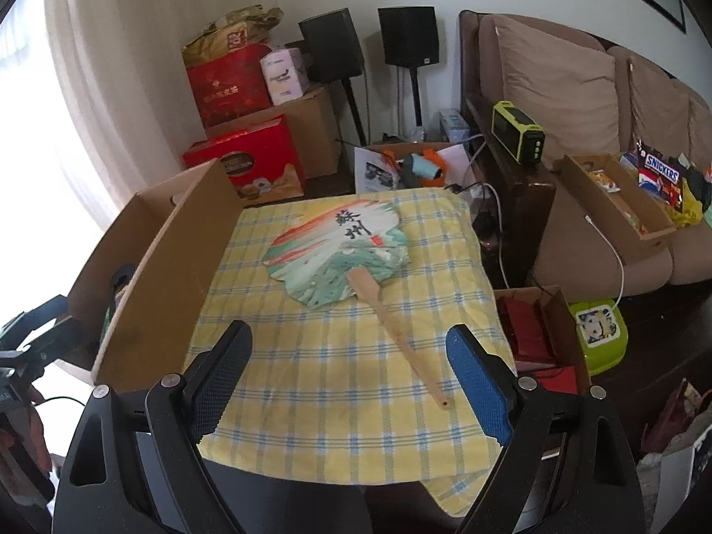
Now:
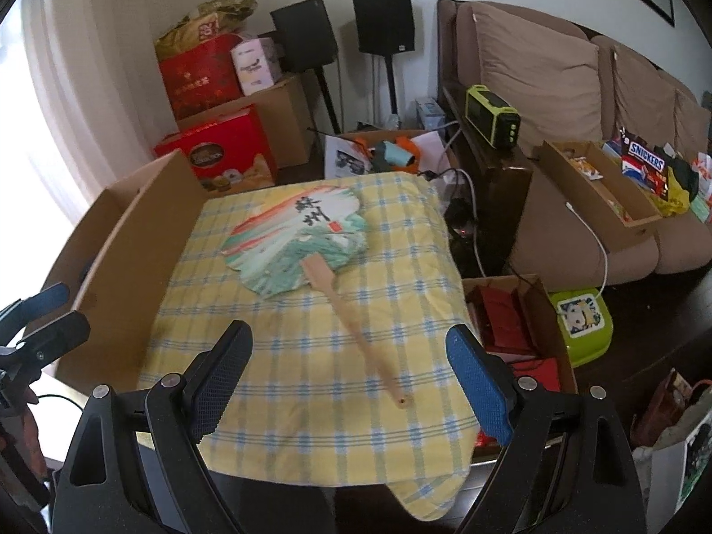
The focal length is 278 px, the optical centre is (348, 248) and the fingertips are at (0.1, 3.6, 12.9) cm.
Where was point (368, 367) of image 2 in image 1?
[412, 373]
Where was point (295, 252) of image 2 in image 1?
[340, 265]
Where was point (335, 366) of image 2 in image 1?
[382, 372]
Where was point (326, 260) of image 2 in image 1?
[370, 273]
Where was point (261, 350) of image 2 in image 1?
[309, 358]
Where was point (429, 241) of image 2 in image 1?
[465, 256]
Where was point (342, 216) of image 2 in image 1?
[383, 230]
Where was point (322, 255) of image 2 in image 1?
[366, 268]
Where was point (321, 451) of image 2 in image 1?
[370, 452]
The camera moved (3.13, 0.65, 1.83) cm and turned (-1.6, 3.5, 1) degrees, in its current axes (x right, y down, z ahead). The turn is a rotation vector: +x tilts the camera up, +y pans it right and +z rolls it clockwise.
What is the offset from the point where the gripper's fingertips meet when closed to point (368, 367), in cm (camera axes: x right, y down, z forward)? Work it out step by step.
Match in image 1: (412, 373)
Lens distortion: too large to triangulate
Depth by eye: about 22.5 cm
Right of the camera: about 1.7 cm
Down from the camera: about 10.4 cm
Offset = (right, down, depth) - fingertips = (1.7, 10.4, 22.5) - (0.1, 3.6, 12.9) = (1.6, 6.8, 9.6) cm
Between the fingers? no
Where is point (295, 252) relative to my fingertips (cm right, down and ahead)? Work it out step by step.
Match in image 1: (340, 265)
Lens distortion: small
Corrected for the turn = (340, 265) rotated by (1.6, -3.5, -1) degrees = (323, 258)
Parallax in x = 323 - 295 = 28 px
Pixels from centre = 323 - 348 = -25 px
Depth = (focal length * move right - pixels from centre * move ahead) / parallax = (278 * 3.13 - (-25) * 1.83) / 28 = (870.14 - (-45.75)) / 28 = 915.89 / 28 = 32.7 cm
Right of the camera = (x - centre x) * depth / focal length = (295 - 348) * 32.7 / 278 = -6.2 cm
Down from the camera = (y - centre y) * depth / focal length = (252 - 248) * 32.7 / 278 = 0.5 cm
Offset = (right, down, depth) - fingertips = (-6.2, 0.5, 32.7) - (0.1, 3.6, 12.9) = (-6.3, -3.1, 19.8) cm
Between the fingers? no
